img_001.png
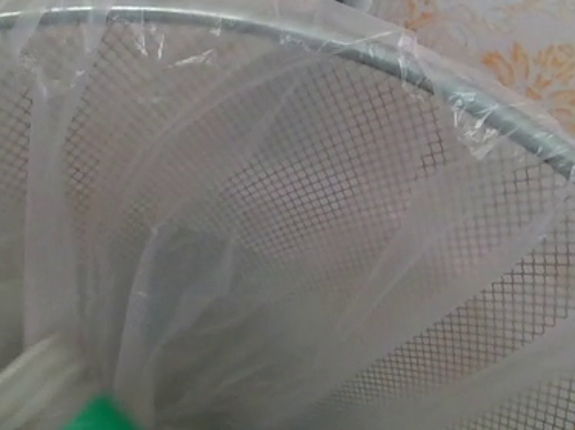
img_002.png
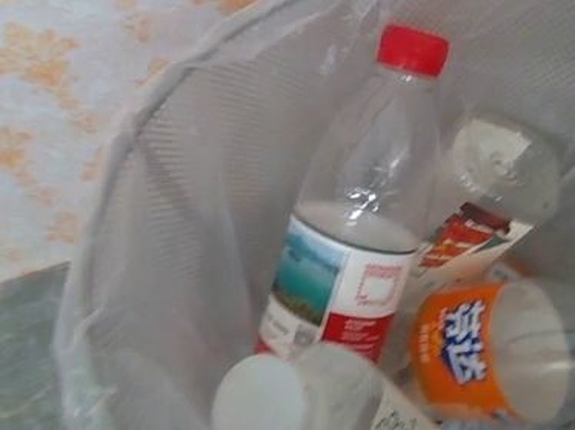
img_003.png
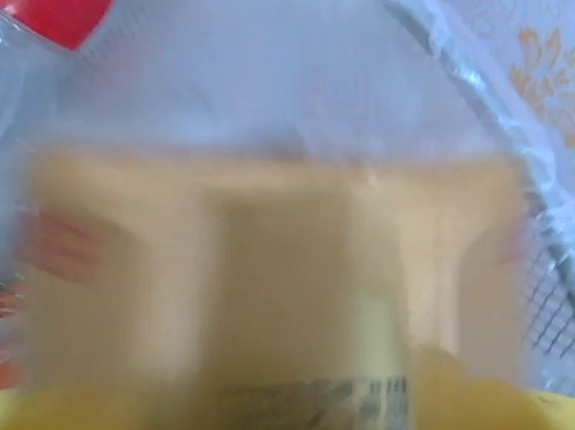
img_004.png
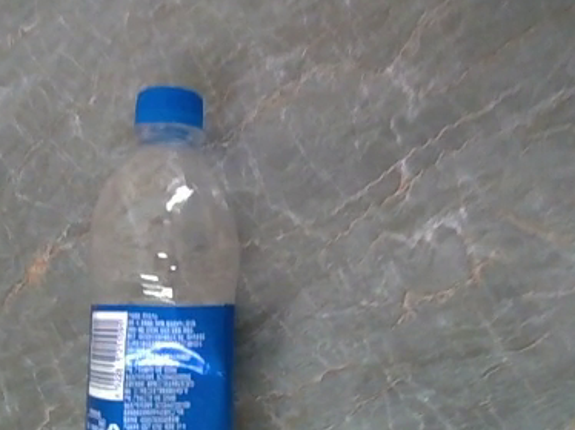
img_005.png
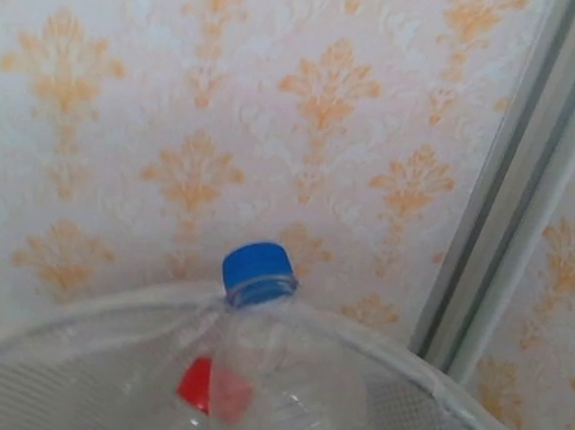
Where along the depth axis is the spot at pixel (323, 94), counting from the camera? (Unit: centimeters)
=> around 34.0 cm
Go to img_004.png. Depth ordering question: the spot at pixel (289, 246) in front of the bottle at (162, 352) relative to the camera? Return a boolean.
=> false
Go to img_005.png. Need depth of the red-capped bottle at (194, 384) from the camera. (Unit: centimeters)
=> around 27.6 cm
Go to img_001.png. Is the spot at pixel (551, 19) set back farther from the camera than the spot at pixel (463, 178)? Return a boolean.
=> true
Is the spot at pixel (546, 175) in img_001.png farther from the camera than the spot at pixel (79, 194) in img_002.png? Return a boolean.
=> false
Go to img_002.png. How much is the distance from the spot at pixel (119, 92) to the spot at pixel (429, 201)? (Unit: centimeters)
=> around 24.3 cm
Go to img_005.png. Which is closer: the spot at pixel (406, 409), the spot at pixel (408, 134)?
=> the spot at pixel (406, 409)
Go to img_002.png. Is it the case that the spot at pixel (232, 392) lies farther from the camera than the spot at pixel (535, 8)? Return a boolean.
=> false
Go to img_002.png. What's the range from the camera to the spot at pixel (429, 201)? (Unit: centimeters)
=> around 30.2 cm
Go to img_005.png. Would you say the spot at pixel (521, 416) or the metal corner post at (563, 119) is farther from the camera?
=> the spot at pixel (521, 416)
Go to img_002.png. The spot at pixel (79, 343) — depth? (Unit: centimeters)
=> around 19.8 cm
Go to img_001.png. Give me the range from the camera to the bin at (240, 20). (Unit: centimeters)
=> around 16.3 cm
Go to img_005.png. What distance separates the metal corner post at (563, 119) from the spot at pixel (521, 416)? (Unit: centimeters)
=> around 20.4 cm
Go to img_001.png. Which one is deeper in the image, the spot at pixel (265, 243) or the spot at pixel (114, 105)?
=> the spot at pixel (265, 243)
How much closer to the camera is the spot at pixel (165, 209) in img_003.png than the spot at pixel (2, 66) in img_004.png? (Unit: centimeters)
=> 26.9 cm
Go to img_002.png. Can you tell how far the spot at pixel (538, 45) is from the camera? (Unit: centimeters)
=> around 30.6 cm
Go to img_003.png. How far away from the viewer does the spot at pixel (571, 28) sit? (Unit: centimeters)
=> around 26.1 cm
